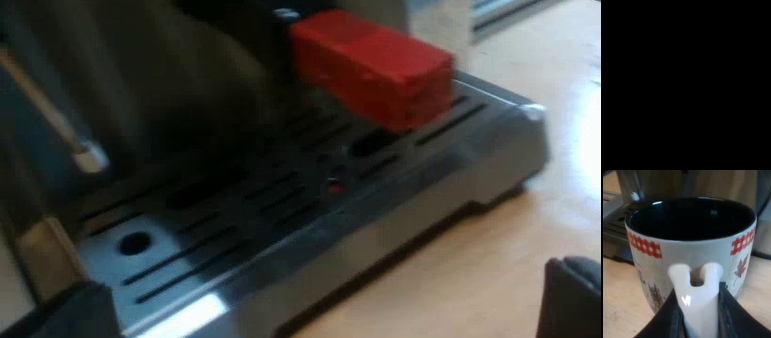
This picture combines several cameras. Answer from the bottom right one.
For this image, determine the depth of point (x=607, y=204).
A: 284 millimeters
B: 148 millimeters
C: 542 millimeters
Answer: C
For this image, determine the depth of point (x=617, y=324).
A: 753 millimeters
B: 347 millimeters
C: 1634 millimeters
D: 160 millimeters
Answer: B
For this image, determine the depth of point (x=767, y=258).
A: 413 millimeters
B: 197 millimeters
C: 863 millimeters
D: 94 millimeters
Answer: A
